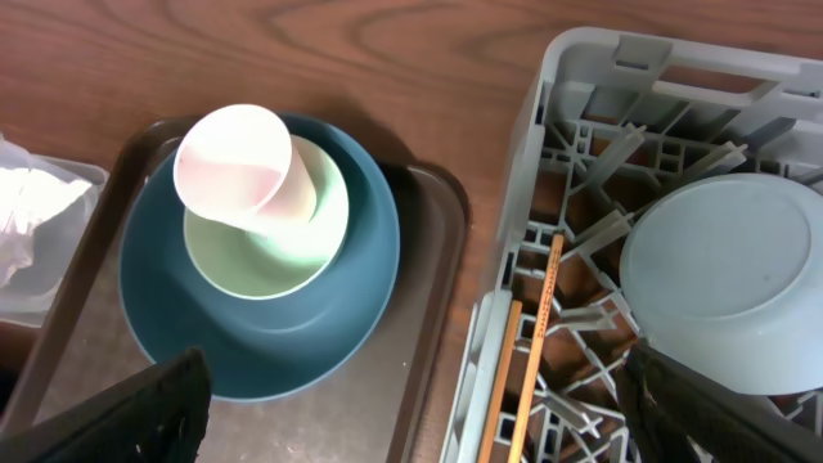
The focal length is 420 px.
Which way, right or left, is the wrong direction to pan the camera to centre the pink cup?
Right

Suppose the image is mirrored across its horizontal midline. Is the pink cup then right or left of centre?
Left

